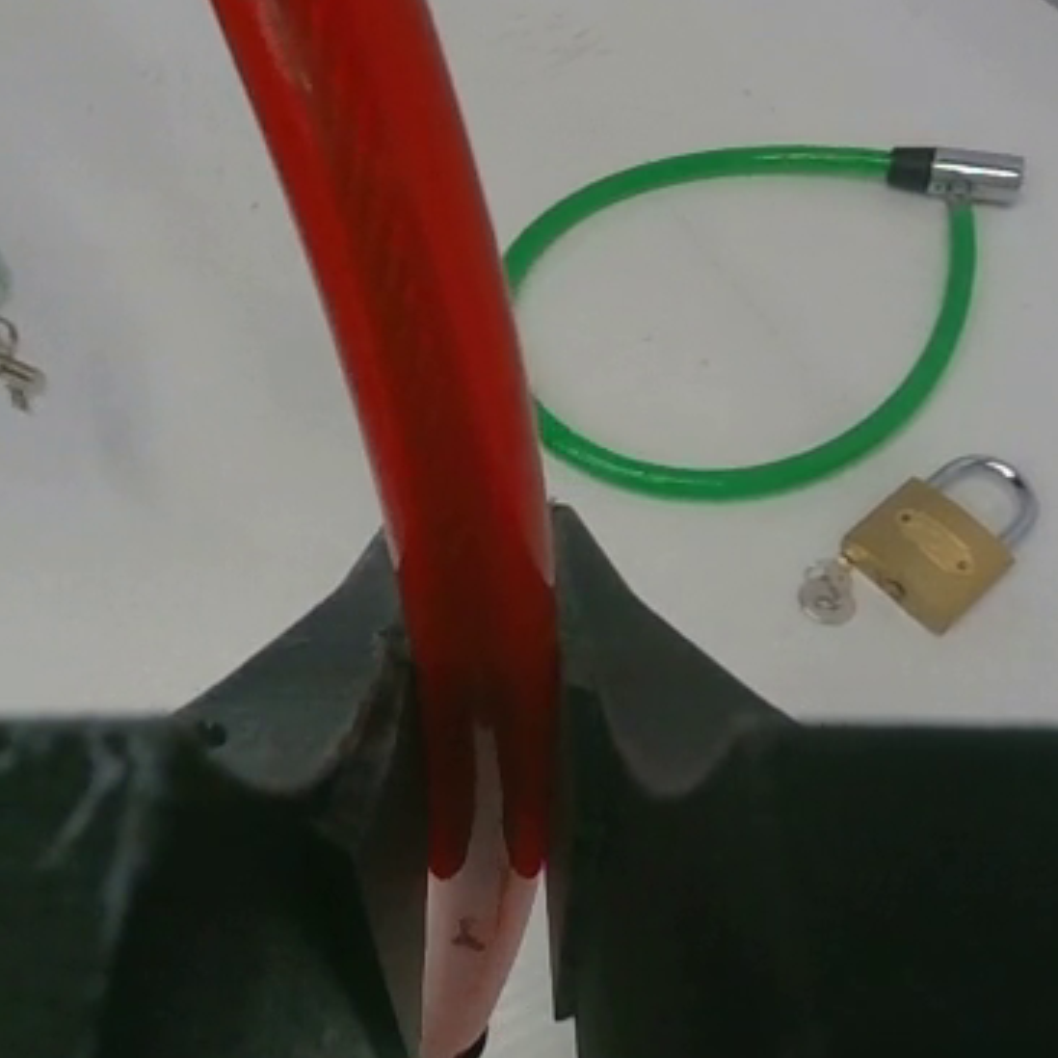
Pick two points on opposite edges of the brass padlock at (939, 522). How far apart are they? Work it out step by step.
Real size ≈ 4.7 cm
Edge pixels: (903, 486), (997, 580)
Apparent size = √((997 - 903)² + (580 - 486)²) = 133 px
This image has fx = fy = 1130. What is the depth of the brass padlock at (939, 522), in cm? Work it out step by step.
Distance from the camera = focal length · real size / apparent size = 1130 · 4.7 / 133 = 39.9 cm
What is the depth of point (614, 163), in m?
0.557
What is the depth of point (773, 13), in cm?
61.4
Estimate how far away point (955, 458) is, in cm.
44.8
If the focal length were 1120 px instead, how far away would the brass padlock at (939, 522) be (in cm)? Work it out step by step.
Distance from the camera = focal length · real size / apparent size = 1120 · 4.7 / 133 = 39.6 cm
